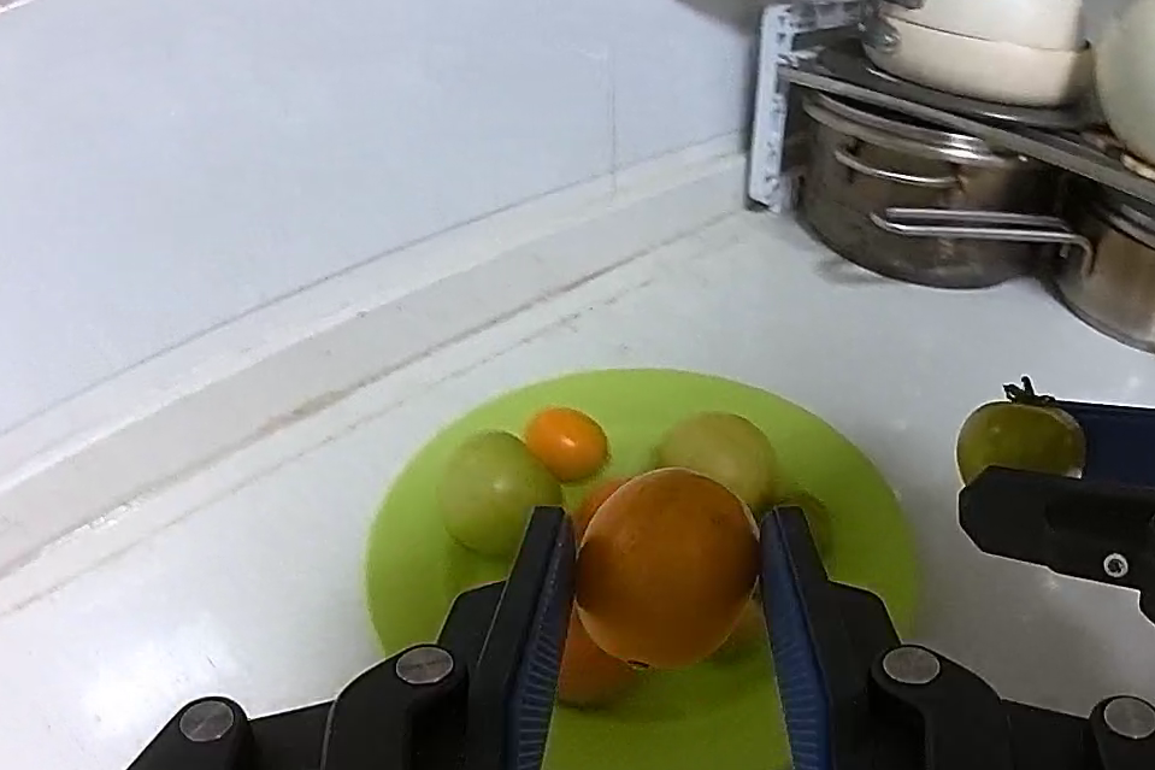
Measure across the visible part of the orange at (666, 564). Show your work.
Real size ≈ 3.4 cm
Endpoints: (634, 663), (697, 474)
Size in the image = √((697 - 634)² + (663 - 474)²) = 199 px
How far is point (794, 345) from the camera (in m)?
0.438
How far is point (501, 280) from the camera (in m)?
0.440
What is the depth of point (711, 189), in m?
0.555
